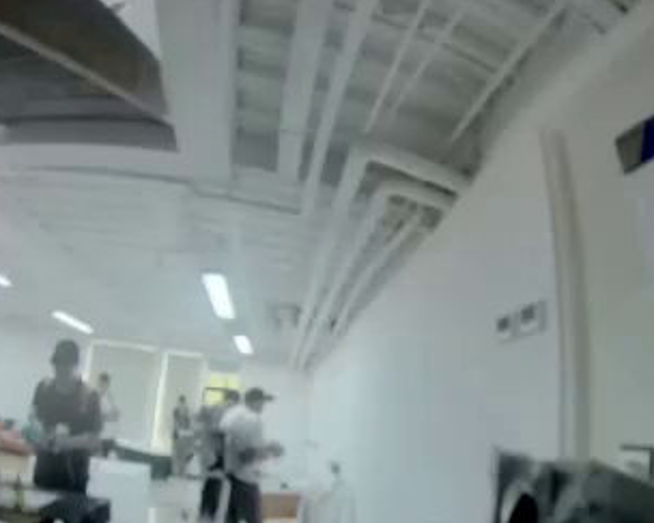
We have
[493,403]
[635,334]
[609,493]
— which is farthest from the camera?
[493,403]

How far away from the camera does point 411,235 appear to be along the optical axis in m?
2.06

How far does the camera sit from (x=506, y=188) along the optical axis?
1.09 meters

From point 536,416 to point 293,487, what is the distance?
10.672 ft

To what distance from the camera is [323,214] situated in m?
2.42

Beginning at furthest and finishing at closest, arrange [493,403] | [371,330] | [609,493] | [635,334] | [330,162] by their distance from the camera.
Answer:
[371,330], [330,162], [493,403], [635,334], [609,493]

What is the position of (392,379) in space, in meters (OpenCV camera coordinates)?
(0.362, 0.671, 1.763)

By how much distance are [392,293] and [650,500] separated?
6.898 feet

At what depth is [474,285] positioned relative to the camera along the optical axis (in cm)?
112.8

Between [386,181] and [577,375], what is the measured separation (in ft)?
3.98

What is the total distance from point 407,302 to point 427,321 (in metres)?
0.35

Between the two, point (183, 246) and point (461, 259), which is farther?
point (183, 246)

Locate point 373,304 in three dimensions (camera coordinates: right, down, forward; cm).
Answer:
(36.1, 33.5, 260.0)

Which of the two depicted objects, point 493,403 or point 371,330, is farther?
point 371,330

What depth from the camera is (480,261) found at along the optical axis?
3.706 ft

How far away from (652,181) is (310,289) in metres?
2.43

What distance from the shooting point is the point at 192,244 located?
2885 millimetres

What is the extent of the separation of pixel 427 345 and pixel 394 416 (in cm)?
49.0

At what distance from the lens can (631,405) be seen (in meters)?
0.38

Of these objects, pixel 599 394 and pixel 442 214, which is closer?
pixel 599 394

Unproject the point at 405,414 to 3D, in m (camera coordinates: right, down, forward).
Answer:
(0.367, 0.742, 1.444)

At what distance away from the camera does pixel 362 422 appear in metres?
2.17

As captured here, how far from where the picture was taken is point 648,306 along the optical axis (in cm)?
41.9
